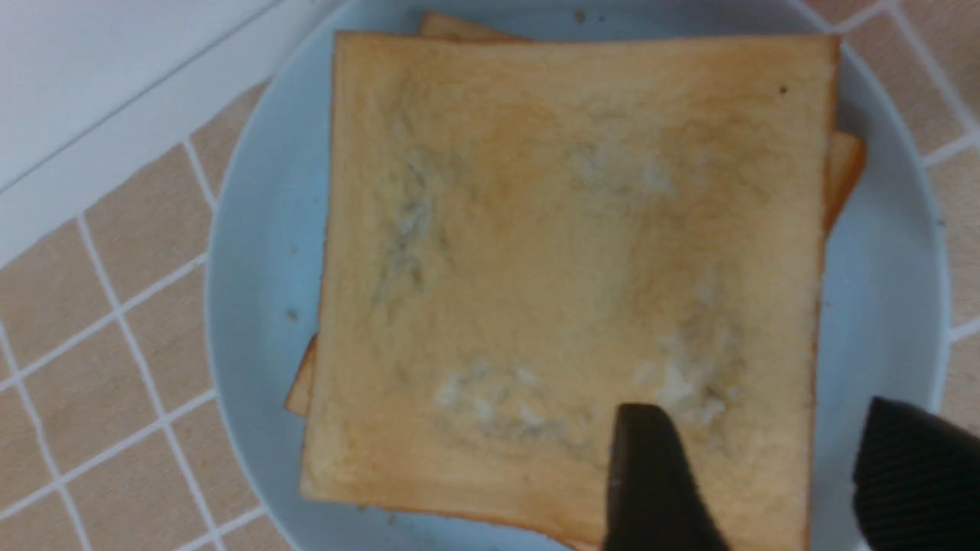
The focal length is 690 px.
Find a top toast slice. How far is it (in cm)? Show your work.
Position in the image: (566, 253)
Endpoints: (325, 242), (818, 308)
Apparent size = √((818 − 325)² + (308 − 242)²) = 497 px
True size ≈ 11.3 cm
Depth = focal length × true size ÷ apparent size = 690 × 11.3 ÷ 497 = 15.7 cm
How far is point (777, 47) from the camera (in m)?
0.15
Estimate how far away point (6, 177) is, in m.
0.23
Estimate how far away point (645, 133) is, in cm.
15.7
